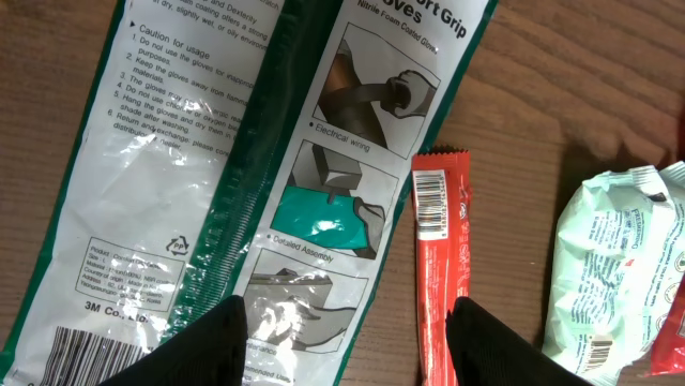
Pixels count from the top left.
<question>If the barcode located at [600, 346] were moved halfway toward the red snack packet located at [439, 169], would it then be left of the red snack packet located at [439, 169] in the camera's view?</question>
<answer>No</answer>
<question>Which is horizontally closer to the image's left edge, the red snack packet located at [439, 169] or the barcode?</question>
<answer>The red snack packet</answer>
